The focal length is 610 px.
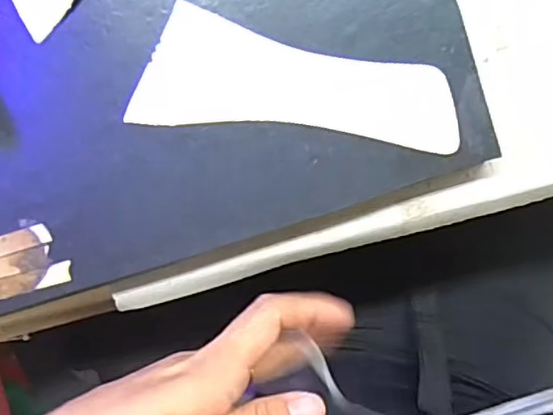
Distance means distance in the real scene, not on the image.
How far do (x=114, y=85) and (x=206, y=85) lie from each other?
0.151 feet

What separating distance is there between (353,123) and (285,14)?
0.205ft

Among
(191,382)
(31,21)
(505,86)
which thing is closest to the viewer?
(191,382)

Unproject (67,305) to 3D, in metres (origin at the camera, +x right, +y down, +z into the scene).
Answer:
(-0.116, 0.054, 0.333)

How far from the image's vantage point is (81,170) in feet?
0.99

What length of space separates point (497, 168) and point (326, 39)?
0.11m

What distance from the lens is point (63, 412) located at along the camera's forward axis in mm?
230

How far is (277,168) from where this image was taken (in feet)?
0.99

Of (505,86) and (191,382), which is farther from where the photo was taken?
(505,86)

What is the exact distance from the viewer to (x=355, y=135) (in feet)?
0.98

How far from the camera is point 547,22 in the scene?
0.32 metres

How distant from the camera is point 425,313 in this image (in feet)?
1.52

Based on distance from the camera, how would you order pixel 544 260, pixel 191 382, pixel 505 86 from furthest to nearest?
pixel 544 260
pixel 505 86
pixel 191 382

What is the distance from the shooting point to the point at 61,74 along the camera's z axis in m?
0.30

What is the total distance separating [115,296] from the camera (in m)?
0.33

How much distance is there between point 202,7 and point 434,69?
11.6 cm

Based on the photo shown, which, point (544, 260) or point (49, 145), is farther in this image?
point (544, 260)

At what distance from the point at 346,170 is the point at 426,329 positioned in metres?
0.20

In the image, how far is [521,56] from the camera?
318 mm

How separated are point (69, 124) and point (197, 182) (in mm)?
70

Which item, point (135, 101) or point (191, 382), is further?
point (135, 101)

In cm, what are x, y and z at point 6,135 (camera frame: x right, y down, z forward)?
(-13.6, -3.6, 30.1)

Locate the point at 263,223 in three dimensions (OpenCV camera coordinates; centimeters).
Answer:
(-0.7, 0.8, 30.1)
